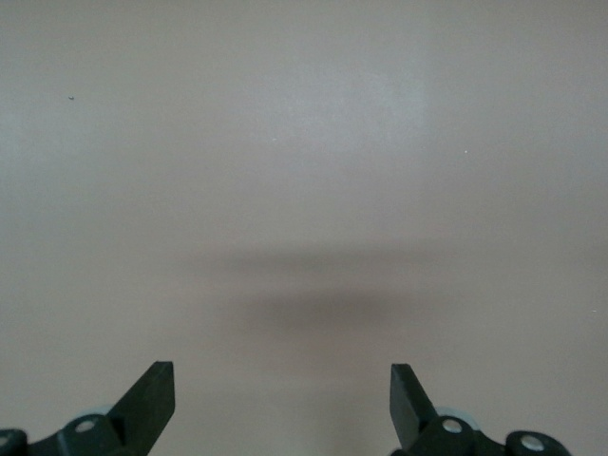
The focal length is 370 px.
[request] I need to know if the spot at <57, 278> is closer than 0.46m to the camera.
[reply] No
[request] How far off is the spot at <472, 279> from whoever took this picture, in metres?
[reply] 0.549
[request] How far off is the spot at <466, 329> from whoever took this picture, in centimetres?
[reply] 56.3
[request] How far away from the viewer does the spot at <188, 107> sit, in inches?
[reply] 21.1
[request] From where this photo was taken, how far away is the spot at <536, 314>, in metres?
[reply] 0.551
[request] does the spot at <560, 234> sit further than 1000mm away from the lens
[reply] No
